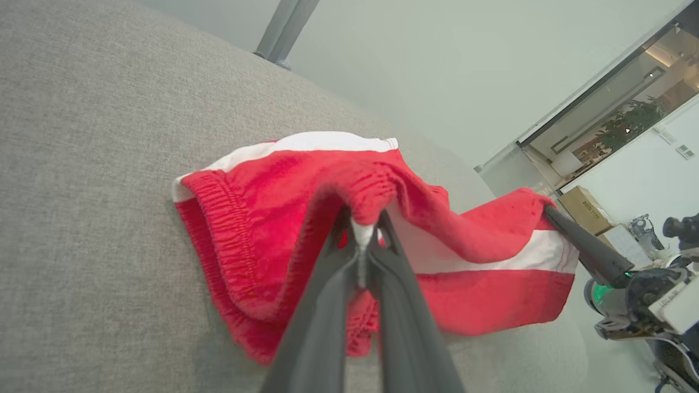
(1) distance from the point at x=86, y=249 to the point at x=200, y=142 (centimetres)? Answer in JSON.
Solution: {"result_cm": 9.9}
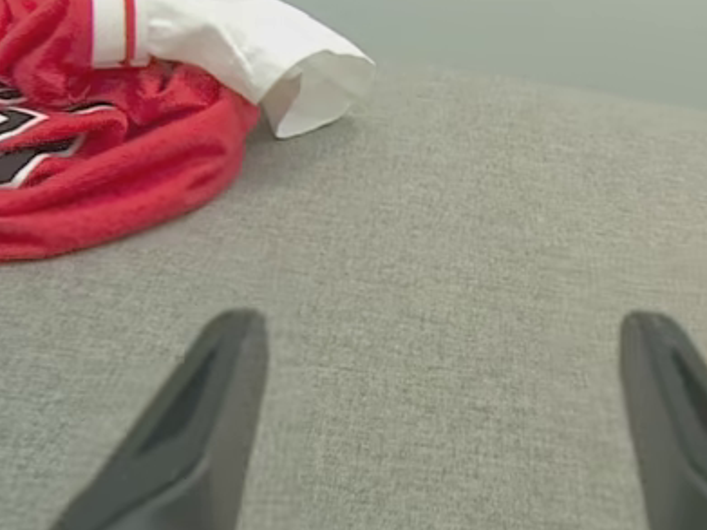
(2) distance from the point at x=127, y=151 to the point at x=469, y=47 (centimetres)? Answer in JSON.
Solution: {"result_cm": 51.5}
